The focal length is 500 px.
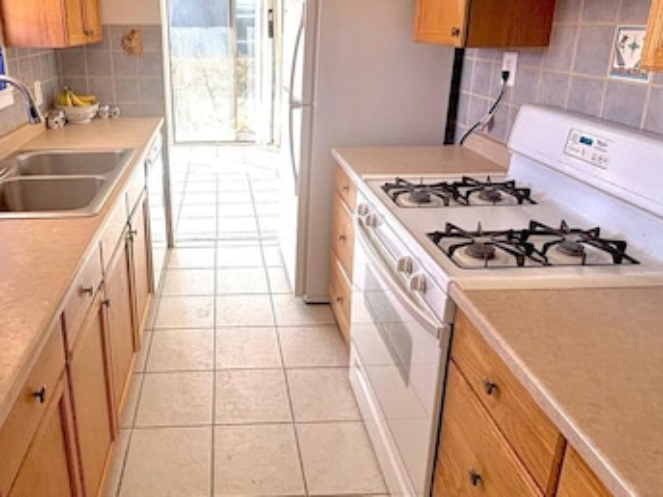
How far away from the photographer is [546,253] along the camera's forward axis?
4.44 feet

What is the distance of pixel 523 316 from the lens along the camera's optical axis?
110 centimetres

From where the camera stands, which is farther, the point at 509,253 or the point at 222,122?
the point at 222,122

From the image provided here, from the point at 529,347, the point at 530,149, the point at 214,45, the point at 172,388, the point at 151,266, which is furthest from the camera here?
the point at 214,45

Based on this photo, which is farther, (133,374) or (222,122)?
(222,122)

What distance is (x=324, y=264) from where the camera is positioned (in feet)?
8.67

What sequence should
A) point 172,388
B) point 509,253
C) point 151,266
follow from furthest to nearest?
point 151,266, point 172,388, point 509,253

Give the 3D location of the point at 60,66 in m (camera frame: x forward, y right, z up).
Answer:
(2.62, -1.60, 1.07)

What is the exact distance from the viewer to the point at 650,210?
134 cm

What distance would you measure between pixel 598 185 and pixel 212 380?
1545 millimetres

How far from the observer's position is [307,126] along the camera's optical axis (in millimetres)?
2291

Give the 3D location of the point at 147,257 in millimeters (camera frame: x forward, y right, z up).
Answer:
(2350, -897, -38)

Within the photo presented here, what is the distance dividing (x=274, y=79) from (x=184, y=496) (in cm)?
422

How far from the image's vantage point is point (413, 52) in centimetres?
226

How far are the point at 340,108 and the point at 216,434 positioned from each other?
144 centimetres

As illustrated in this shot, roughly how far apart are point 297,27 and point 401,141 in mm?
724

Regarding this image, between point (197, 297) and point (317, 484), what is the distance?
3.91 feet

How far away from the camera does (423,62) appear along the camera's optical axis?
7.51ft

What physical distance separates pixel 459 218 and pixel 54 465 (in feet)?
3.99

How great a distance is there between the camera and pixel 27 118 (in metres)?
2.27

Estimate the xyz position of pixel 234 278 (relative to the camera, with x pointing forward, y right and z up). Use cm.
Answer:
(288, -57, -16)

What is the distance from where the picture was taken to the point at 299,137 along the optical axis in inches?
91.1

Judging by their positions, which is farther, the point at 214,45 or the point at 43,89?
the point at 214,45
